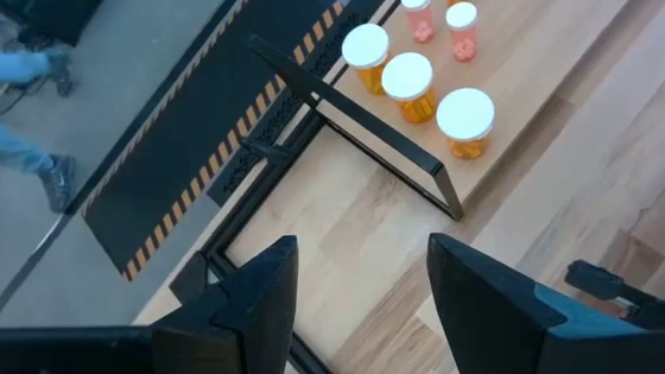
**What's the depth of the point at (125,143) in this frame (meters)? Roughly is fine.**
Around 1.84 meters.

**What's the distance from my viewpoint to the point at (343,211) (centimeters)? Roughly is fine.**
Maybe 45 centimeters.

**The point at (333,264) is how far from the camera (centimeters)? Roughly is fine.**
Roughly 44 centimeters.

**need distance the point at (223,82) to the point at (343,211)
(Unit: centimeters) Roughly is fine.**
approx 142 centimeters

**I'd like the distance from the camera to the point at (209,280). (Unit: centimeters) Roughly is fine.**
Roughly 47 centimeters.

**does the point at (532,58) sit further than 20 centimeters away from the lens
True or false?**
True

